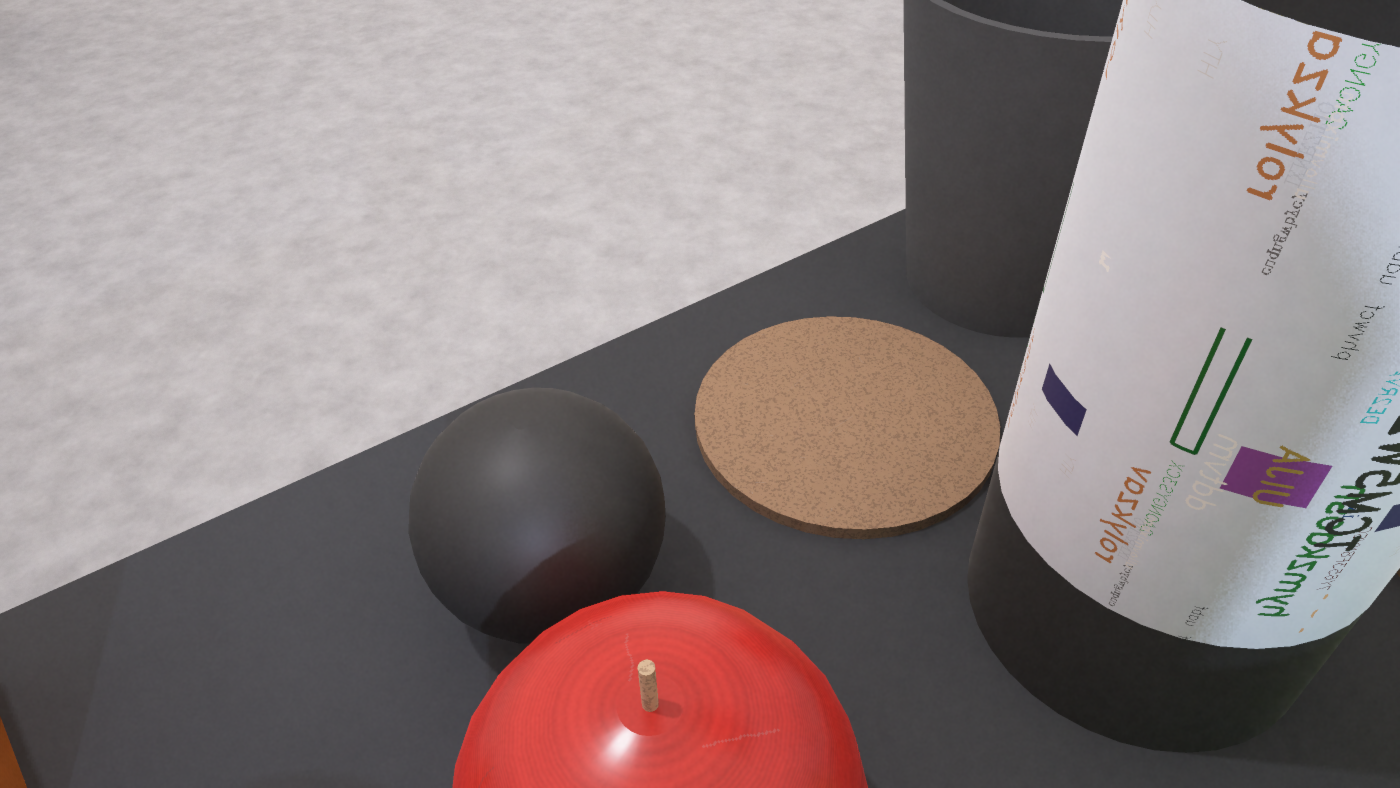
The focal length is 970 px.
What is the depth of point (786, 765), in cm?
14.3
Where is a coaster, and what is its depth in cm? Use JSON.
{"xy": [847, 427], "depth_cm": 27.1}
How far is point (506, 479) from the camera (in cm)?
19.3
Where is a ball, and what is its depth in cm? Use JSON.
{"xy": [535, 511], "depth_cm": 19.1}
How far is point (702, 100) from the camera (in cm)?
230.7
